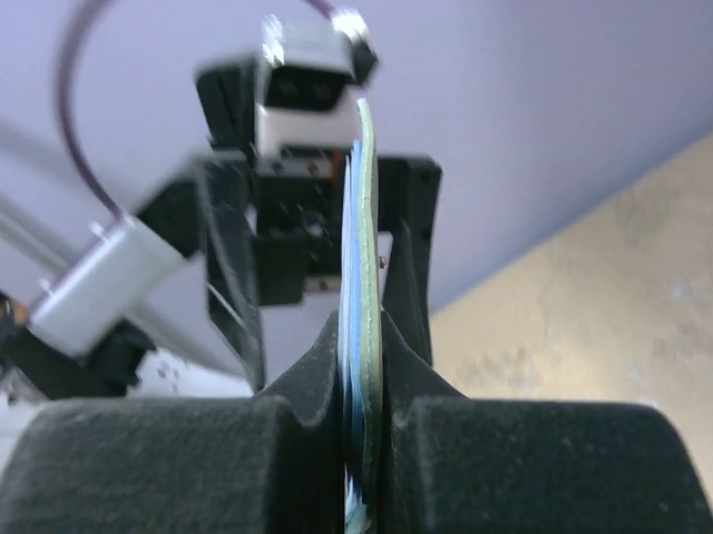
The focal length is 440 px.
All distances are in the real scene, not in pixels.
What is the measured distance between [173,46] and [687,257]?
693mm

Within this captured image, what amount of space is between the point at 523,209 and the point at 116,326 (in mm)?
606

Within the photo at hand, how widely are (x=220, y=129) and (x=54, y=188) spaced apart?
50.2 centimetres

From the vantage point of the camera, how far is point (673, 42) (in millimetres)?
612

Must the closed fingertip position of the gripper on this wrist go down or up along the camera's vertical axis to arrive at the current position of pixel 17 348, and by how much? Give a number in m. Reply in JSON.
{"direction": "down", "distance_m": 0.052}

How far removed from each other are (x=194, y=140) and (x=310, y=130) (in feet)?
1.458

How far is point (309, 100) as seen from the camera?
0.748 ft

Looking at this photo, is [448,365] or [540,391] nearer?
[540,391]

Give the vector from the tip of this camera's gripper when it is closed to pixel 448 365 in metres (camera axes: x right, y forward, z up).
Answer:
(0.127, 0.504, -0.123)

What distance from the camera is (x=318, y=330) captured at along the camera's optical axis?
2.682 ft

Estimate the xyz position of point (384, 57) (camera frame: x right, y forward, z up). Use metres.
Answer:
(0.028, 0.590, 0.293)

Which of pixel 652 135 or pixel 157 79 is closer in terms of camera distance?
pixel 157 79

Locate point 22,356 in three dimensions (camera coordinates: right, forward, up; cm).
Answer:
(-30.6, 38.7, -7.5)

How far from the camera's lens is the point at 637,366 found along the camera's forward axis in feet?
1.538

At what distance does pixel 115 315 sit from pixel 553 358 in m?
0.494

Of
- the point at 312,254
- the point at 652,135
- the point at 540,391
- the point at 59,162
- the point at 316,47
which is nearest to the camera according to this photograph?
the point at 316,47

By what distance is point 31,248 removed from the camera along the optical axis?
0.658 m

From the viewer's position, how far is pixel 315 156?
242 mm

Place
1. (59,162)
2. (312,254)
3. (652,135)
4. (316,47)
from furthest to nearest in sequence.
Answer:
(652,135), (59,162), (312,254), (316,47)

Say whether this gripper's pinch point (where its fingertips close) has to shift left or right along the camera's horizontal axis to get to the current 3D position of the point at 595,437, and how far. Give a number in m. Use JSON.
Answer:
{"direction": "right", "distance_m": 0.018}

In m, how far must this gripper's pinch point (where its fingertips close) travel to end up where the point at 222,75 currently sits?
0.218

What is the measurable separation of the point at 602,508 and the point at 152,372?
0.482 m

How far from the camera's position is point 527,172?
2.261ft

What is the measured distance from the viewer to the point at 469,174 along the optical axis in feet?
2.241

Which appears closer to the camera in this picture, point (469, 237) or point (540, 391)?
point (540, 391)

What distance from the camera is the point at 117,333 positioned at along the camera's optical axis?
43.5cm

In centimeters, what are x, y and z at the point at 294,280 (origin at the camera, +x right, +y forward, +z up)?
(-4.1, 25.6, -0.5)
